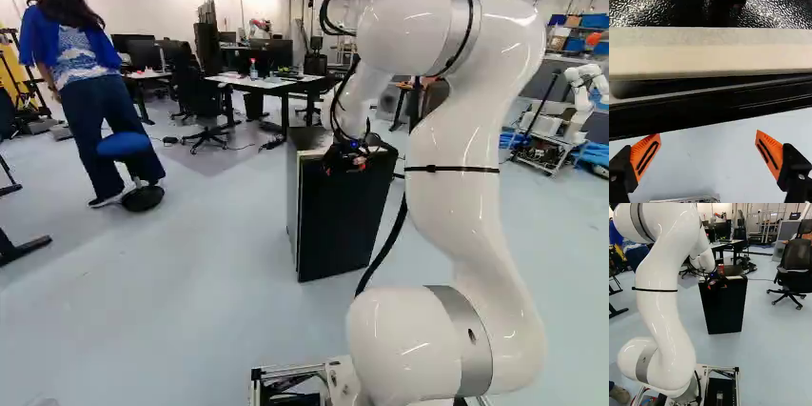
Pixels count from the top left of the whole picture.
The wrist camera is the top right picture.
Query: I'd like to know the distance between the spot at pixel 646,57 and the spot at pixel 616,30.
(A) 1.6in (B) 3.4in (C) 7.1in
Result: A
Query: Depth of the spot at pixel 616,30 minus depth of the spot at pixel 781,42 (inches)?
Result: -1.0in
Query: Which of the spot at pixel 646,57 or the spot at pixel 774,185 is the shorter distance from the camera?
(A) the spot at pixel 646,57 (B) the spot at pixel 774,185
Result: A
